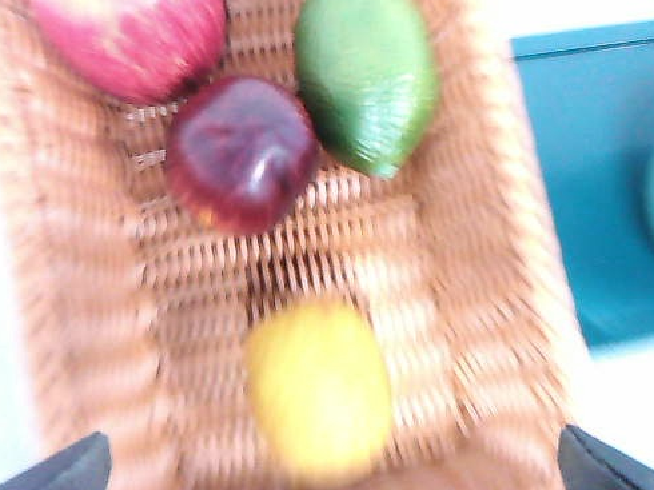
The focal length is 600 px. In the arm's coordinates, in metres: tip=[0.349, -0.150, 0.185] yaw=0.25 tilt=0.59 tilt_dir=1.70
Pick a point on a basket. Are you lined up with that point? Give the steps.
Basket: pixel (489, 326)
Where the gripper would land: (317, 442)
Offset right in the image ≈ 0.072 m
Offset up in the image ≈ 0.046 m
Image right, in the arm's axes = (cos(yaw), sin(yaw)) = (cos(0.25), sin(0.25)) = (0.969, 0.247)
Image up, in the arm's axes = (-sin(yaw), cos(yaw)) = (-0.247, 0.969)
Move = offset right × image right + offset up × image up = 0.072 × (0.969, 0.247) + 0.046 × (-0.247, 0.969) = (0.058, 0.062) m
Target = tip + move = (0.349, -0.150) + (0.058, 0.062) = (0.407, -0.088) m
Distance to move = √(0.058² + 0.062²) = 0.085 m
Lined up (within 0.02 m)? 0.085 ≥ 0.02, so no
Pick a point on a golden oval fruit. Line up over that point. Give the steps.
Golden oval fruit: pixel (367, 72)
Where the gripper would land: (317, 442)
Offset right in the image ≈ 0.017 m
Offset up in the image ≈ 0.135 m
Image right, in the arm's axes = (cos(yaw), sin(yaw)) = (cos(0.25), sin(0.25)) = (0.969, 0.247)
Image up, in the arm's axes = (-sin(yaw), cos(yaw)) = (-0.247, 0.969)
Move = offset right × image right + offset up × image up = 0.017 × (0.969, 0.247) + 0.135 × (-0.247, 0.969) = (-0.017, 0.135) m
Target = tip + move = (0.349, -0.150) + (-0.017, 0.135) = (0.332, -0.015) m
Distance to move = √((-0.017)² + 0.135²) = 0.136 m
Lined up before the move (within 0.02 m)? 0.136 ≥ 0.02, so no
